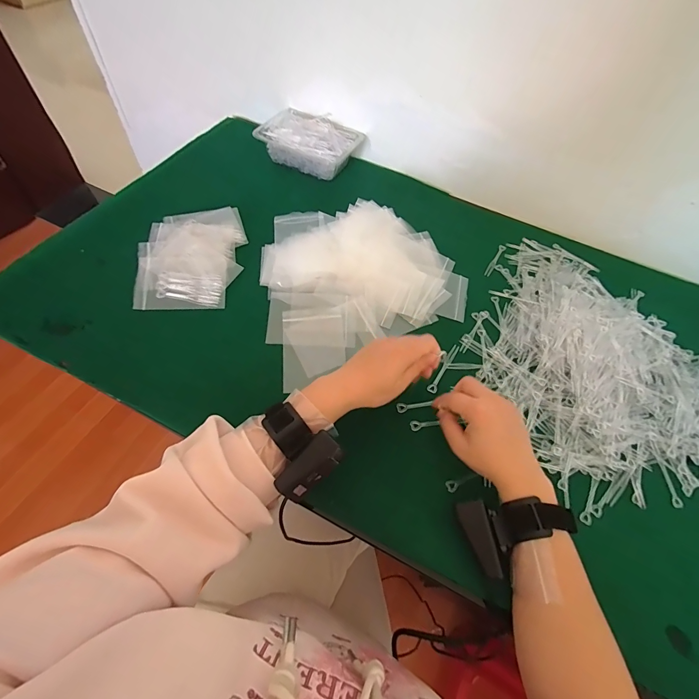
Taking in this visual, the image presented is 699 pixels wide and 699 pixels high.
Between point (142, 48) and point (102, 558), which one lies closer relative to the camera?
point (102, 558)

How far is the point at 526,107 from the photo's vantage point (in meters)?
0.602

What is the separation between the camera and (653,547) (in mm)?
413

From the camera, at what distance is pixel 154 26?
2.638 feet

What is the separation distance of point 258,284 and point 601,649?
1.767 feet

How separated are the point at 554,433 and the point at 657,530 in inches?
5.75

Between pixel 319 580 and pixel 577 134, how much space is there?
2.539 feet

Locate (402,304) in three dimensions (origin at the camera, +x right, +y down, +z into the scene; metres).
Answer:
(0.076, -0.065, 0.530)

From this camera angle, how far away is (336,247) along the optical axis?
0.550 metres

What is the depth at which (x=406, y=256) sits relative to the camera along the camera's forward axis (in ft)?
1.860

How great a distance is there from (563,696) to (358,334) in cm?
39.7

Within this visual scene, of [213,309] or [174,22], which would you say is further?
[174,22]

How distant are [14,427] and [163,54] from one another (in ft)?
3.854

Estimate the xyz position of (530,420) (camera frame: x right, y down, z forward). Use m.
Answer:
(0.226, 0.089, 0.457)

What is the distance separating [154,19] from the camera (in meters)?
0.793

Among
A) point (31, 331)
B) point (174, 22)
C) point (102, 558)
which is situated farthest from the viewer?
point (174, 22)

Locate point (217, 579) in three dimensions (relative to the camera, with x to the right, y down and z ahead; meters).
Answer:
(-0.175, 0.307, 0.488)

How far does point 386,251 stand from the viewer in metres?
0.563

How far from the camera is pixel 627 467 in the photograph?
1.400 ft

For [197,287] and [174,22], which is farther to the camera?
[174,22]

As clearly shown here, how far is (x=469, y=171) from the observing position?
26.54 inches

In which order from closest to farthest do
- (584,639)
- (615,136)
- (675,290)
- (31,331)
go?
(584,639) → (31,331) → (615,136) → (675,290)

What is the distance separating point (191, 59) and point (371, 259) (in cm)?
76.0
